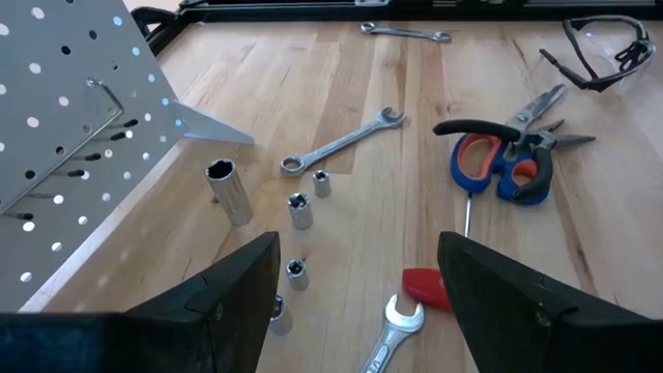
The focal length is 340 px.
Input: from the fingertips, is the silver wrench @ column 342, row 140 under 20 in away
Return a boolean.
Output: True
